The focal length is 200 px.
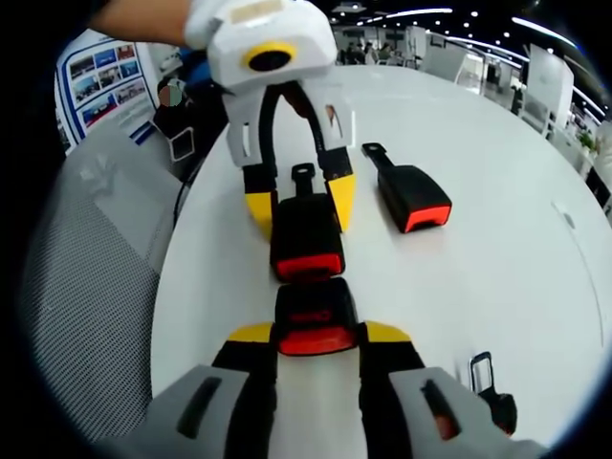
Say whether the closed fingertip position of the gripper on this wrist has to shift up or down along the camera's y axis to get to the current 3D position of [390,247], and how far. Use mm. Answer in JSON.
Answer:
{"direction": "up", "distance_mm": 51}

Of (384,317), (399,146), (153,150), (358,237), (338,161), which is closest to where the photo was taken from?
(384,317)

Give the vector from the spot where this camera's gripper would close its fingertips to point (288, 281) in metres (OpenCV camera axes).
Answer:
(-0.023, -0.027, 0.018)

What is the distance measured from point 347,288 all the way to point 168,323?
6.40 inches

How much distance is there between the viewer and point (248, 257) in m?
0.171

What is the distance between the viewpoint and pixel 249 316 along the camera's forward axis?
0.137 meters

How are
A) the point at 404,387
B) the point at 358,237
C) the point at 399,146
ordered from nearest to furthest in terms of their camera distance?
the point at 404,387 < the point at 358,237 < the point at 399,146

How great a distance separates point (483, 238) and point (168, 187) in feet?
1.304

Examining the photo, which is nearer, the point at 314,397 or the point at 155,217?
the point at 314,397

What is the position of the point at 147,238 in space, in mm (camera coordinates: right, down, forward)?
(-212, 6, 192)

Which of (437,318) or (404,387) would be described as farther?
(437,318)

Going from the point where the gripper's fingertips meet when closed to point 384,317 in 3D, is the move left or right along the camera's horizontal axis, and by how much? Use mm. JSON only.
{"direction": "right", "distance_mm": 44}

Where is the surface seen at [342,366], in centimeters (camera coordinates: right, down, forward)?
(1.8, 8.5, 10.8)

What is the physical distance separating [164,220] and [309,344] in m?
0.250

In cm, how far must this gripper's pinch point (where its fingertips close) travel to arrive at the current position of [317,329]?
2.2

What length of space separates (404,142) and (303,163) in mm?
155

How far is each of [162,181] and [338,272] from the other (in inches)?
10.90

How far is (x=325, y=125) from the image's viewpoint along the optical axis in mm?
133

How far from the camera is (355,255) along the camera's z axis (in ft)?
0.517

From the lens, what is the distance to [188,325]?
0.443 feet

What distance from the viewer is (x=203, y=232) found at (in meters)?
0.199

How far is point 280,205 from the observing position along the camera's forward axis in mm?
169

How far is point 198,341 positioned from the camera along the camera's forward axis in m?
0.126

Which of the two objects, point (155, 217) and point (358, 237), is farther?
point (155, 217)

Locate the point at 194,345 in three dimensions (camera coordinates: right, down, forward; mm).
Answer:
(-97, 90, 124)

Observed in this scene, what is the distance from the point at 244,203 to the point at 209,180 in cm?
10.3

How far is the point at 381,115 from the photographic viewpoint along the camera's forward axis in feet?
1.115
